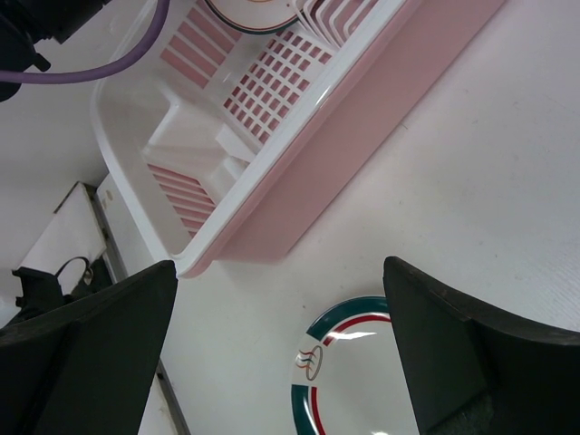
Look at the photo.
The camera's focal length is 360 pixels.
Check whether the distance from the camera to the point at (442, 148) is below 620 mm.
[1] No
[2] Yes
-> 2
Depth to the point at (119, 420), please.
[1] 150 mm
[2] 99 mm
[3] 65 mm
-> 2
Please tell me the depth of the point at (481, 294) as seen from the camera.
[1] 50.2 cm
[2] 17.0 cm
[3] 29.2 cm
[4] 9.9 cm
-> 3
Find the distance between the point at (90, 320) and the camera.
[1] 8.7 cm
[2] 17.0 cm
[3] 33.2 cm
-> 1
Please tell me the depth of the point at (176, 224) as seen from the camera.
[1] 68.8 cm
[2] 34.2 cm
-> 2
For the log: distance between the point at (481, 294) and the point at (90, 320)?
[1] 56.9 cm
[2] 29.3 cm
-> 2
